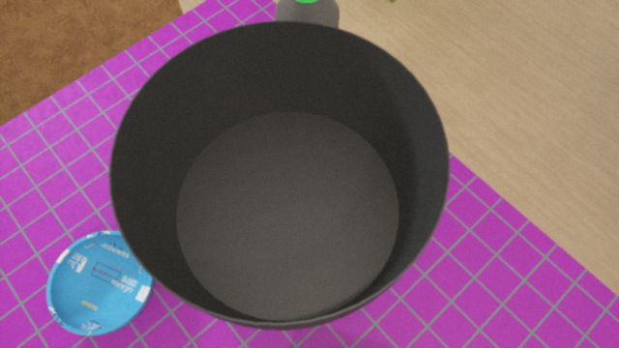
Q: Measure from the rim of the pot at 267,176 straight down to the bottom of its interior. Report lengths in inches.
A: 4.2 in.
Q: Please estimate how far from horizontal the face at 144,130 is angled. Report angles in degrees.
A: 87°.
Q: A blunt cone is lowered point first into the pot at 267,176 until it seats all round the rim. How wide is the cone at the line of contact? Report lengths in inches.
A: 8.8 in.
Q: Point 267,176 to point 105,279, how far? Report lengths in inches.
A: 6.3 in.
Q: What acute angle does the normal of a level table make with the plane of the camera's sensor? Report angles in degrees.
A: 65°.
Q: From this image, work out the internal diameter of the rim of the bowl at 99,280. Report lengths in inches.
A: 2.9 in.
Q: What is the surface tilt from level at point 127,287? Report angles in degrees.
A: 0°.
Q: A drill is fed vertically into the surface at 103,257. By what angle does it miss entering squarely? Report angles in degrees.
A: 31°.
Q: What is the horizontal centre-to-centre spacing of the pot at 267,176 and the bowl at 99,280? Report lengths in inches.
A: 6.3 in.
